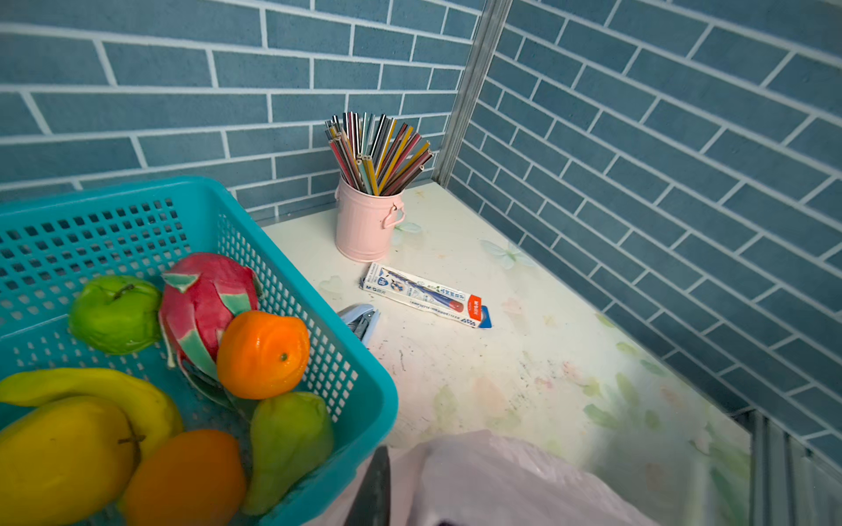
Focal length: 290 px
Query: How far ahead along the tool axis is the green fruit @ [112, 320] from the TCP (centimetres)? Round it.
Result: 17 cm
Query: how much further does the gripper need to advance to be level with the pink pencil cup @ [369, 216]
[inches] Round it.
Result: 14 in
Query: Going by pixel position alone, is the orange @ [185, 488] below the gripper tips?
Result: yes
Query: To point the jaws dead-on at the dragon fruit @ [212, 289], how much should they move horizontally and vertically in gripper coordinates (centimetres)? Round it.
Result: 18 cm to the left, then 4 cm down
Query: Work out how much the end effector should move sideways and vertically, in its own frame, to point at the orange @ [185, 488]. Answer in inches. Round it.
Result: 6 in to the left, then 5 in down
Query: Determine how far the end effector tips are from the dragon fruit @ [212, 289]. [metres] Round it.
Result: 0.26 m
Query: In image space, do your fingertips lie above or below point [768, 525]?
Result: above
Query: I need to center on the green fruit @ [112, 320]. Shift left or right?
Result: left
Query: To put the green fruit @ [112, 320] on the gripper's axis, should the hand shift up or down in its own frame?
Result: down
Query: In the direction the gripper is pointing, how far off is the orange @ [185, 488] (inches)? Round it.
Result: 3 in
